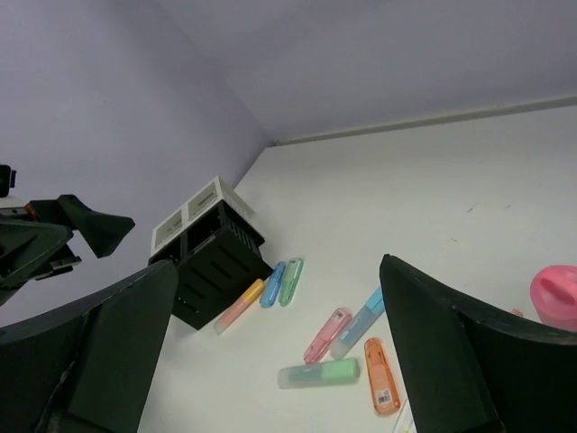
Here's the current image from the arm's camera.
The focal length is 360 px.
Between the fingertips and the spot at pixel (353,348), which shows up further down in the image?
The spot at pixel (353,348).
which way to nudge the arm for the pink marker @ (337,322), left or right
Right.
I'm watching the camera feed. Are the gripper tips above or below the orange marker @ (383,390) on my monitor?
Above.
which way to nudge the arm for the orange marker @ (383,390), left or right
Right.
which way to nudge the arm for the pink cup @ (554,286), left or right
Right.
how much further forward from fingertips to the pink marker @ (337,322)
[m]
Approx. 0.116 m.
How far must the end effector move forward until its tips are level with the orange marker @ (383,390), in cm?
Approx. 2.0 cm.
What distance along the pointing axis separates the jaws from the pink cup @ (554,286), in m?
Approx. 0.035 m.
